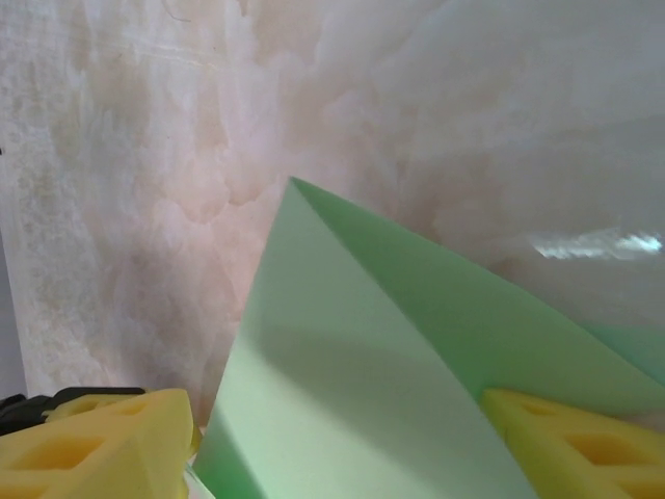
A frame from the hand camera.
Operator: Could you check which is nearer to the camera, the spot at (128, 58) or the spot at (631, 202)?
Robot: The spot at (631, 202)
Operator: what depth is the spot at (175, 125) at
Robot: Around 17.0 centimeters
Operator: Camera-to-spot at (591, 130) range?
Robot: Around 7.4 centimeters
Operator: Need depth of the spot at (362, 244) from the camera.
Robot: Around 8.3 centimeters
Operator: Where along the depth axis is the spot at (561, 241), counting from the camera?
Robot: Around 7.9 centimeters
